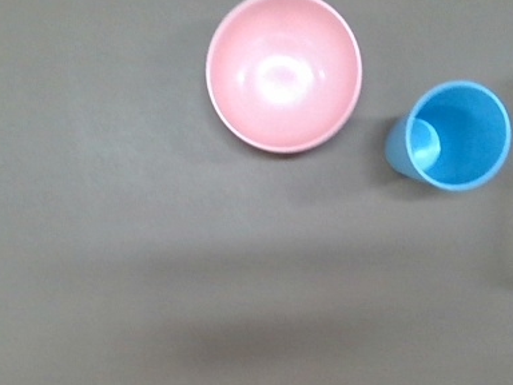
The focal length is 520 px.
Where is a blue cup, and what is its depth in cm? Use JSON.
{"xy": [449, 145], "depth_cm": 48.6}
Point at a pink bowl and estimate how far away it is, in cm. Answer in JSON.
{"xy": [282, 55], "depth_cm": 48.6}
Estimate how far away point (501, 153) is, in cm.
40.8
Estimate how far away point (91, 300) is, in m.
0.529
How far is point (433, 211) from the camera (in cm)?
52.0
